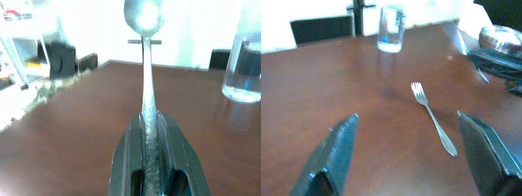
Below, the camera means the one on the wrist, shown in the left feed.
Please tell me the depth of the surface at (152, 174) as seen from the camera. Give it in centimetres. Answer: about 7.3 centimetres
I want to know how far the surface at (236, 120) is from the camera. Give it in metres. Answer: about 0.249 metres
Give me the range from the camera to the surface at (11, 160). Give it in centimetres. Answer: about 23.7 centimetres
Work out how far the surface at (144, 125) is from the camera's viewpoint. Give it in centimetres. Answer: about 9.2 centimetres
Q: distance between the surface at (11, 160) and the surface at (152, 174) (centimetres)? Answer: about 25.1 centimetres
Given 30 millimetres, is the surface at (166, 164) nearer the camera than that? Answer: no
